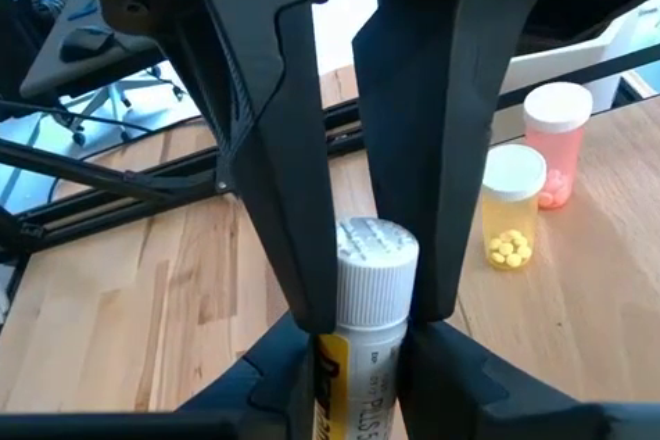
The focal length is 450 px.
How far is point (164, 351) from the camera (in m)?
0.444
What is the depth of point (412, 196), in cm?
9.5
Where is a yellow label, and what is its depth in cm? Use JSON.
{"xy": [330, 387], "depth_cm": 9.2}
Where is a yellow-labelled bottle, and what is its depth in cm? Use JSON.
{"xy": [516, 163], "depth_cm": 18.2}
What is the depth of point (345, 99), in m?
0.592
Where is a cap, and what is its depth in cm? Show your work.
Position in the image: (377, 247)
Edges: (377, 220), (377, 326)
Span in the image = 326 - 220 = 106 px
Actual span ~ 2.1 cm
Depth = focal length * actual span / span in the image = 450 * 2.1 / 106 = 8.9 cm
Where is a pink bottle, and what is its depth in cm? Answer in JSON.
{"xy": [559, 100], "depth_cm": 19.6}
